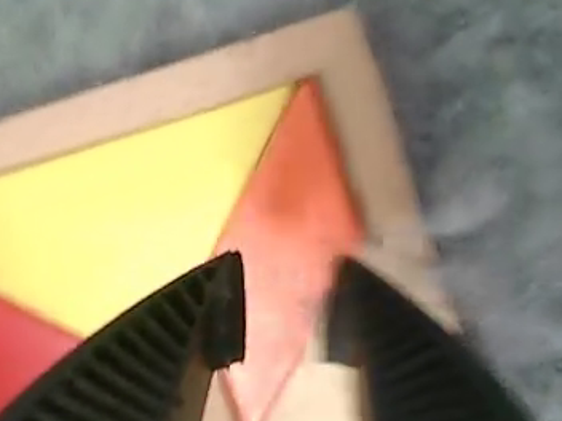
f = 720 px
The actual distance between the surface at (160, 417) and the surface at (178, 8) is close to 3.2 inches.
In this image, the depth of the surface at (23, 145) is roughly 5.7 inches.
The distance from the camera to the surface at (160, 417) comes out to 3.6 inches.
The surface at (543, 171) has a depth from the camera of 5.4 inches.
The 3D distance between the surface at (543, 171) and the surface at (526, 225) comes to 0.4 inches.
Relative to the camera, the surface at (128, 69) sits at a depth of 5.7 inches.
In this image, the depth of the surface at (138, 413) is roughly 3.6 inches.
